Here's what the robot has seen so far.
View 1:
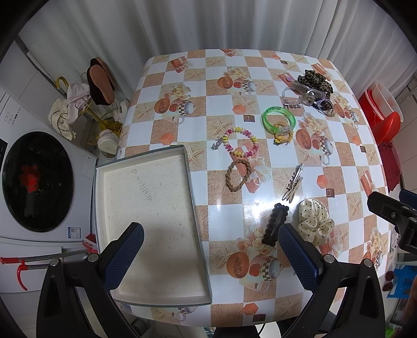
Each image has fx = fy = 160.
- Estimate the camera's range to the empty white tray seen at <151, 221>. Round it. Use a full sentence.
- The image puts the empty white tray seen at <151, 221> at a depth of 29 cm.
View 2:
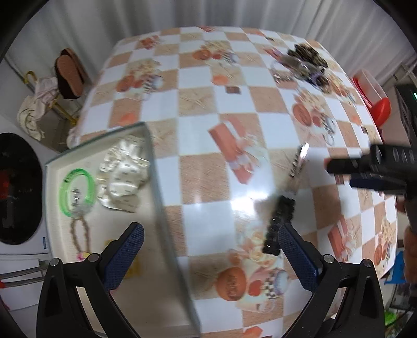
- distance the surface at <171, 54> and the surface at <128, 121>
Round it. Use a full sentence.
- The distance of the surface at <171, 54> from the surface at <128, 121> is about 21 cm.
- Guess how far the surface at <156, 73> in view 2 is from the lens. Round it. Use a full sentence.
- Measured from the camera, the surface at <156, 73> in view 2 is 26 cm away.
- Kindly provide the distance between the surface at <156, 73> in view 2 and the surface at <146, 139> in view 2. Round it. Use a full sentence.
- The distance of the surface at <156, 73> in view 2 from the surface at <146, 139> in view 2 is about 18 cm.
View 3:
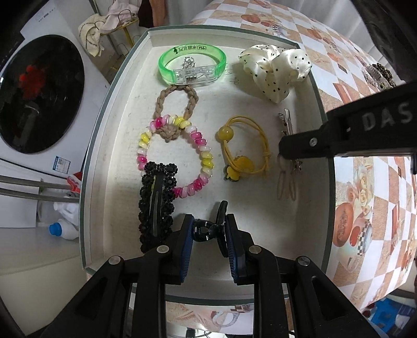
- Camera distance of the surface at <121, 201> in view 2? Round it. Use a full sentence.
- From where the picture was taken, the surface at <121, 201> in view 2 is about 16 cm away.
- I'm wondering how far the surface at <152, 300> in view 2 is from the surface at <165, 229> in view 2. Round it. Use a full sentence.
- Going straight from the surface at <165, 229> in view 2 to the surface at <152, 300> in view 2 covers 11 cm.
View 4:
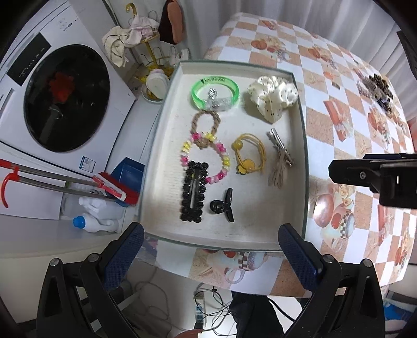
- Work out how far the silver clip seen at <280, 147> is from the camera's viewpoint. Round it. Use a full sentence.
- The silver clip seen at <280, 147> sits 22 cm from the camera.
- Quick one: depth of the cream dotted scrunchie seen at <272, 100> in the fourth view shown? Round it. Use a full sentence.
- The depth of the cream dotted scrunchie seen at <272, 100> in the fourth view shown is 20 cm.
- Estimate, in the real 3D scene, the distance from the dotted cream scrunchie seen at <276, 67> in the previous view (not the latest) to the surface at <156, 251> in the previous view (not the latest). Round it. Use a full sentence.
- The distance from the dotted cream scrunchie seen at <276, 67> in the previous view (not the latest) to the surface at <156, 251> in the previous view (not the latest) is 17 cm.
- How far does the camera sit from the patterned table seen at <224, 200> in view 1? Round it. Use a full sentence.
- The patterned table seen at <224, 200> in view 1 appears at a camera distance of 30 cm.
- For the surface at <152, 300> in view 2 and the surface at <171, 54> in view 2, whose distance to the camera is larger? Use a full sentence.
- Between the surface at <152, 300> in view 2 and the surface at <171, 54> in view 2, the object deeper in the scene is the surface at <171, 54> in view 2.
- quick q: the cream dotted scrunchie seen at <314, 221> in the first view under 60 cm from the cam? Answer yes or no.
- Yes.
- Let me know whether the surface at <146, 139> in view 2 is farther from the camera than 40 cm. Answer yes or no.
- No.
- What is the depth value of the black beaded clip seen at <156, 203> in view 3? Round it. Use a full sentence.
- The depth of the black beaded clip seen at <156, 203> in view 3 is 12 cm.
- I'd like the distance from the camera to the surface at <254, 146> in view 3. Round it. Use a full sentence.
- In camera coordinates, the surface at <254, 146> in view 3 has a depth of 14 cm.
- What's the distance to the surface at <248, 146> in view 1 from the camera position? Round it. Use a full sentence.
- Measured from the camera, the surface at <248, 146> in view 1 is 32 cm away.
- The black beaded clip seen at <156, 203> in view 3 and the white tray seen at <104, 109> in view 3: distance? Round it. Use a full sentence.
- Measured point to point, the black beaded clip seen at <156, 203> in view 3 and the white tray seen at <104, 109> in view 3 are 10 cm apart.
